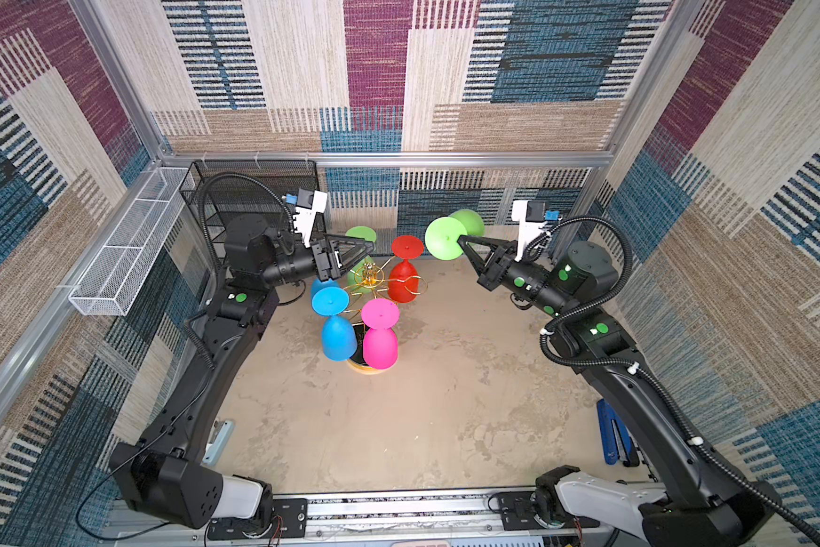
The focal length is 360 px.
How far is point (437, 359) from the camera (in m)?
0.986
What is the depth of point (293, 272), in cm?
56.8
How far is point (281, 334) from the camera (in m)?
1.041
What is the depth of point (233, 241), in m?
0.487
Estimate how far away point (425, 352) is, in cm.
100.5
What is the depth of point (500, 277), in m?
0.546
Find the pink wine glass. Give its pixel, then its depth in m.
(379, 349), 0.773 m
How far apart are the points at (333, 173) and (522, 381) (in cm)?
76.9
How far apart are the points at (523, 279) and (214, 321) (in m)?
0.458
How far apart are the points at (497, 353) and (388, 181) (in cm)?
57.8
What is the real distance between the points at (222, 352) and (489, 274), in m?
0.404
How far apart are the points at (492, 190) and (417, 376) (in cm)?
59.7
